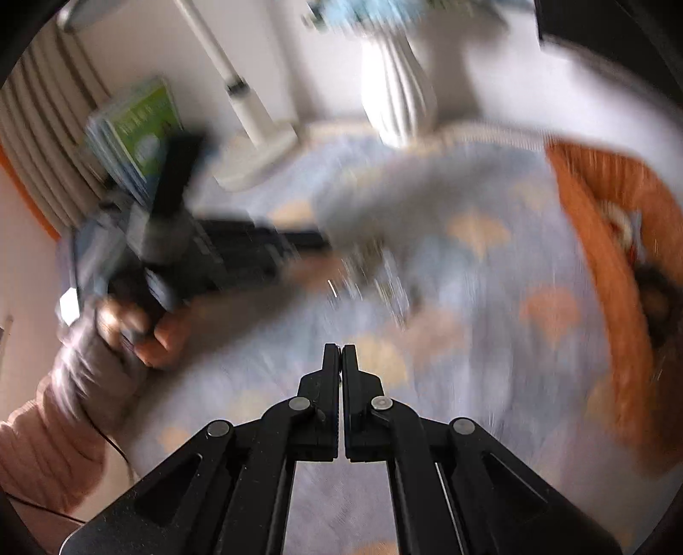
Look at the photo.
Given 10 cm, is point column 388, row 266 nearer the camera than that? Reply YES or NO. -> NO
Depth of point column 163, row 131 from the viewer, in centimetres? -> 46.0 cm
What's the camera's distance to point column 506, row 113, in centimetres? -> 26.7 cm
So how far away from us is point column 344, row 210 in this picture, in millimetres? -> 264 mm
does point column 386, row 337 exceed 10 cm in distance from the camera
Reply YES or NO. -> YES
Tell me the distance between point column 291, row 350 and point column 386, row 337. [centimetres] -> 7.2 cm
